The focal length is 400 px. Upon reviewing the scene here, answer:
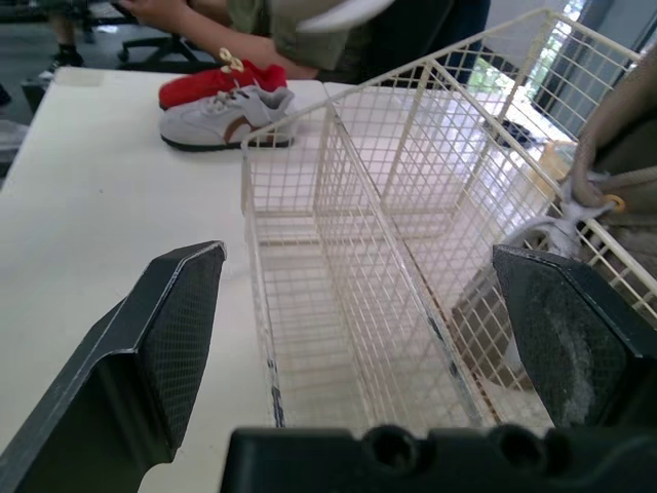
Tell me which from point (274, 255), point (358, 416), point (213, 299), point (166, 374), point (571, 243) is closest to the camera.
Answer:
point (166, 374)

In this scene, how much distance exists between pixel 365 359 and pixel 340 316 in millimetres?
41

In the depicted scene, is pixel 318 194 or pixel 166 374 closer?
pixel 166 374

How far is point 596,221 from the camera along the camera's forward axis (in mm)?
159

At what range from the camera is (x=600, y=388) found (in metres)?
0.065

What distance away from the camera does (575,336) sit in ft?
0.230

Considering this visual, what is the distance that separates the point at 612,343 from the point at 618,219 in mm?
120

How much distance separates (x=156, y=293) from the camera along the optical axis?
0.224 ft

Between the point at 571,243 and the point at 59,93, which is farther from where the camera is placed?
the point at 59,93

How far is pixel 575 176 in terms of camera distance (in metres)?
0.170

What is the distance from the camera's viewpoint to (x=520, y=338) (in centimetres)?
8.8

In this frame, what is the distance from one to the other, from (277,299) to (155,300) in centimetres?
25.2

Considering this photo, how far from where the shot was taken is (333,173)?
36.5 cm

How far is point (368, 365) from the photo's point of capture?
282 millimetres

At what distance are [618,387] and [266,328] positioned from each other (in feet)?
0.516

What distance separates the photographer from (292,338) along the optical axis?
0.960 ft

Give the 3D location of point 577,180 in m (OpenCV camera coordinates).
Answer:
(0.103, -0.028, 0.168)

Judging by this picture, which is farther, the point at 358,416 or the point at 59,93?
the point at 59,93

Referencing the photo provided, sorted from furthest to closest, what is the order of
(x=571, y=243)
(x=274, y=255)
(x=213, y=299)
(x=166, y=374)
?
(x=274, y=255), (x=571, y=243), (x=213, y=299), (x=166, y=374)

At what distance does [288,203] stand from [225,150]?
4.68 inches

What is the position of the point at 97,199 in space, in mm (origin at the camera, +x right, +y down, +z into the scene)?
(-220, -44, 375)

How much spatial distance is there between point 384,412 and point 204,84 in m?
0.419

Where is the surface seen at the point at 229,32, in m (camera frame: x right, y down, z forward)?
(-0.197, -0.416, 0.776)
